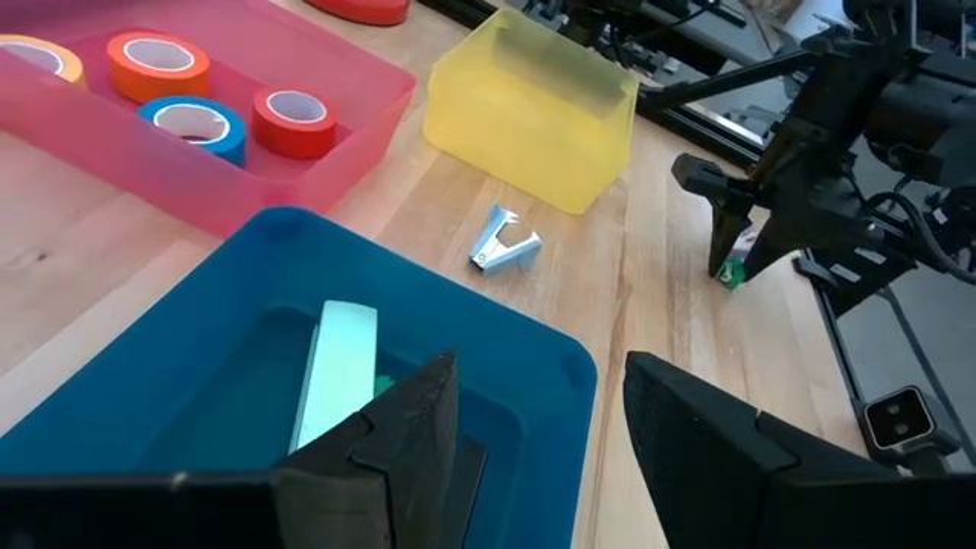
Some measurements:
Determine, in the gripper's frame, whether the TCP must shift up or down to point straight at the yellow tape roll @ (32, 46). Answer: up
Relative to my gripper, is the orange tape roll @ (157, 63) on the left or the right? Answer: left
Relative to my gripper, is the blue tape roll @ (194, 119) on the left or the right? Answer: left
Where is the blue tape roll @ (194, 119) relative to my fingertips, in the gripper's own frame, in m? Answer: left: 0.215, up: 0.044, forward: 0.254
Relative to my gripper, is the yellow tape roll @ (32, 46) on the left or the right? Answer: left
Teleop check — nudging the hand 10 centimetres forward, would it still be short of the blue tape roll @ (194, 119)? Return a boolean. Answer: true
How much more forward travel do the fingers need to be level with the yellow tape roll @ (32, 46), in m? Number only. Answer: 0.250
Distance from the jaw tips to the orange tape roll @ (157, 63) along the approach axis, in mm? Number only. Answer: 303
